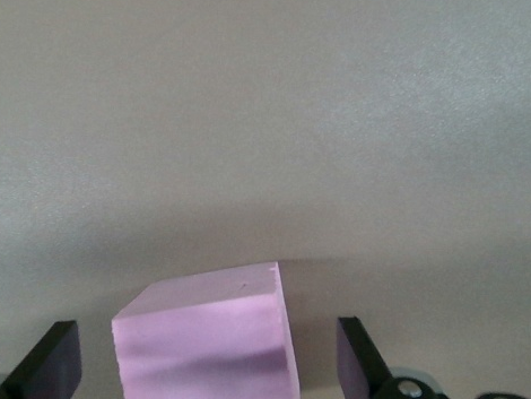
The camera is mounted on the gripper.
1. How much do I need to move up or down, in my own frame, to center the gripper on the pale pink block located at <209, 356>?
Down 3 mm.
